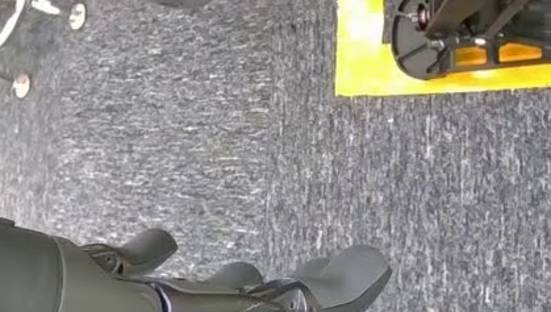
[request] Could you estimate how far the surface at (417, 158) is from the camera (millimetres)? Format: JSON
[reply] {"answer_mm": 643}
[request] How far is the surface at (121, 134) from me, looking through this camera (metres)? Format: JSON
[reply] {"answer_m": 0.942}
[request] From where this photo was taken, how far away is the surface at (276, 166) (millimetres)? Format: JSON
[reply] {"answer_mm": 754}
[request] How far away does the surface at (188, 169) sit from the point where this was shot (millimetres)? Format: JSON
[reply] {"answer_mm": 847}
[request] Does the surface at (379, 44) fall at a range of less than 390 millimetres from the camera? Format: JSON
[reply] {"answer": false}
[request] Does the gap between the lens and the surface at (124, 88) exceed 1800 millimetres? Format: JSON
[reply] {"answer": false}
